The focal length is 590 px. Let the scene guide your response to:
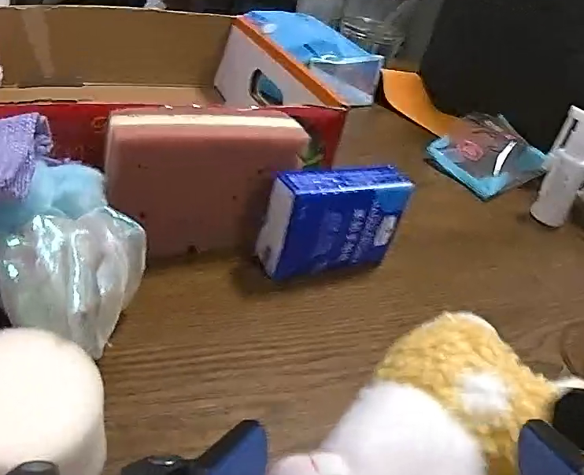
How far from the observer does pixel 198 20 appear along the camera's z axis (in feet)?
1.607

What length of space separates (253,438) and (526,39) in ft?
1.704

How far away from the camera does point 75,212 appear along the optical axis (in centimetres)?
22.1

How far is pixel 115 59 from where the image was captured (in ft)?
1.557

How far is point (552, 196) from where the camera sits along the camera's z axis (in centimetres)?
42.3

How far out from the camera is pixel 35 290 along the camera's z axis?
0.196 m

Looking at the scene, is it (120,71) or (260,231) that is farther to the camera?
(120,71)

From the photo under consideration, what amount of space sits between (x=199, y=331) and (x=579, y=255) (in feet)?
0.968

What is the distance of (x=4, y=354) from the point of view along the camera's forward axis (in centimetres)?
18.0

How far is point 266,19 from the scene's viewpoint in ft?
1.798

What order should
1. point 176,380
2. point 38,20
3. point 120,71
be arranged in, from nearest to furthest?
point 176,380 → point 38,20 → point 120,71

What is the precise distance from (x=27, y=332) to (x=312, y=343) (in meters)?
0.128

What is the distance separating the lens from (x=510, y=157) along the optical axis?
46.8cm

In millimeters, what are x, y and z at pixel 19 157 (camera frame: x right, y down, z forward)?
(-99, -30, 194)

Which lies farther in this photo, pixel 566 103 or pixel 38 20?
pixel 566 103

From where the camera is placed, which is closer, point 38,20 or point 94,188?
point 94,188

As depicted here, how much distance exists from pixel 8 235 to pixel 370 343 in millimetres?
168

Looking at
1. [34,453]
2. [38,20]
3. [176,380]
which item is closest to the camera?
[34,453]

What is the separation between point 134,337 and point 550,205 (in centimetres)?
33.1

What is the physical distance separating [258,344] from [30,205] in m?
0.115

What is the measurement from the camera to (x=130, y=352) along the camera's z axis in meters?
0.238

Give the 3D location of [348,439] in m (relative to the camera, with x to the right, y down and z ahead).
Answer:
(0.014, 0.055, 0.154)

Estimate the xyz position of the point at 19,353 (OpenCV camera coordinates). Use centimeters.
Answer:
(-9.4, 3.7, 18.2)
